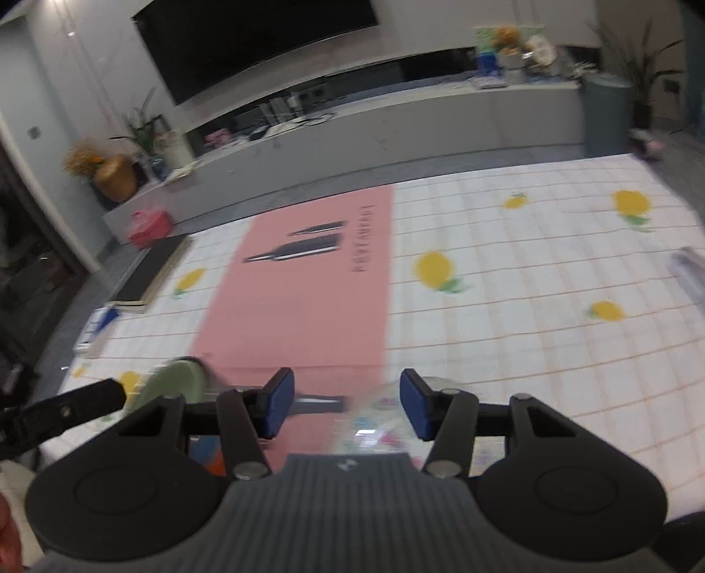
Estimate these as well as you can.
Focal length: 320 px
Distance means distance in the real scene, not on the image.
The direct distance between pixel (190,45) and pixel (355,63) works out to 3 ft.
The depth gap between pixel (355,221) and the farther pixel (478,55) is 2 ft.
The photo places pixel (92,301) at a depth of 6 ft.
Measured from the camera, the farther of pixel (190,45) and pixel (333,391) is pixel (190,45).
